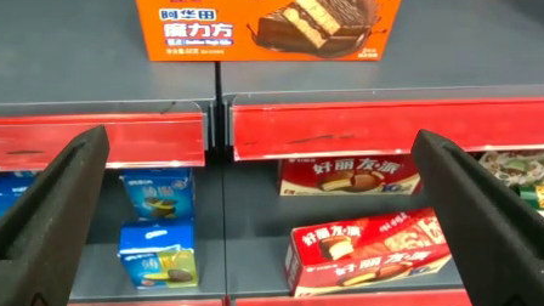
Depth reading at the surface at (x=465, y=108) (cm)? About 29.8 centimetres from the camera.
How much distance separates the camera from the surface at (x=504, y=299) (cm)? Close to 8.7 centimetres.
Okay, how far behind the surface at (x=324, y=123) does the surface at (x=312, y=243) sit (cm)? Looks like 25.4 centimetres.
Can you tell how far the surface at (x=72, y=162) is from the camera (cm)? Close to 9.7 centimetres.
